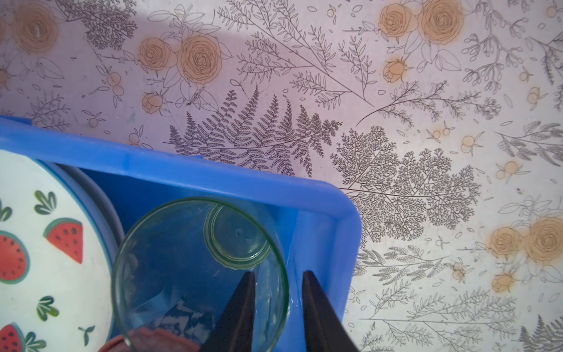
What is the projected distance from the fingertips to the blue plastic bin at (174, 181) along the approach direction?

16 millimeters

What is the projected distance from the fingertips to the plate at (57, 241) along the approach direction?
(A) 53 millimeters
(B) 25 millimeters

(A)

The plate at (57, 241) is on the left or the right of the end effector?
(A) left
(B) right

(A)

Please say whether the blue plastic bin lies to the right of the robot's hand.
(A) No
(B) Yes

(A)

Per the end effector's camera, does it need to go up or down to point at the blue plastic bin?
(A) up
(B) down

(A)

